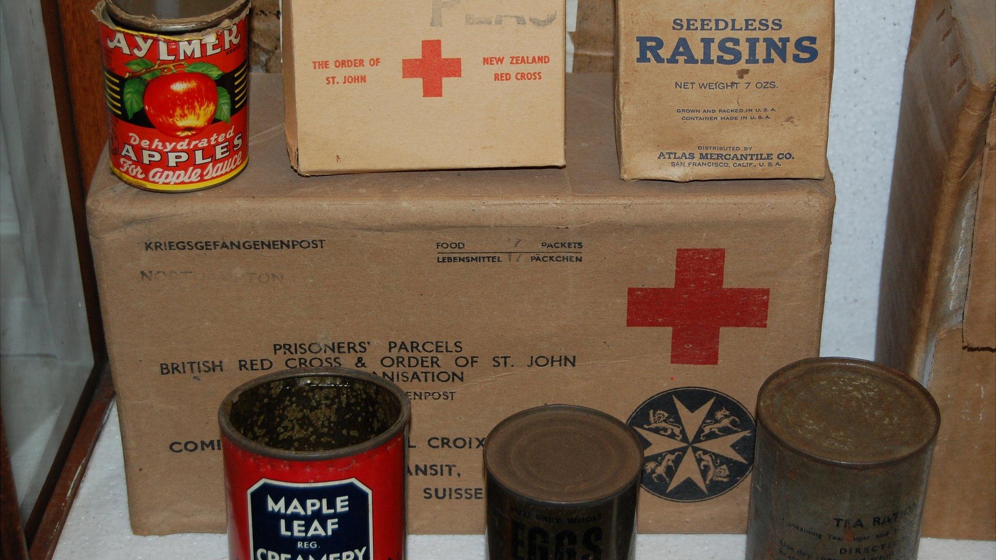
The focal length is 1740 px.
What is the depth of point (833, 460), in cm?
77.4
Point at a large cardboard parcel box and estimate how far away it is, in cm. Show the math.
Position in the image: (462, 314)
Opposite edges: (104, 314), (821, 309)
Span in the image = sqrt((821 - 104)^2 + (314 - 309)^2) = 717 px
Physical span ≈ 34.8 cm
Distance = focal length * physical span / span in the image = 1740 * 34.8 / 717 = 84.5 cm
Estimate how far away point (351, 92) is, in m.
0.82
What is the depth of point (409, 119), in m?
0.82
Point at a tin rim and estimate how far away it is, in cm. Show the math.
Position in the image: (322, 453)
Opposite edges: (218, 420), (409, 410)
Span in the image = sqrt((409 - 218)^2 + (420 - 410)^2) = 191 px
Physical span ≈ 8.6 cm
Distance = focal length * physical span / span in the image = 1740 * 8.6 / 191 = 78.3 cm
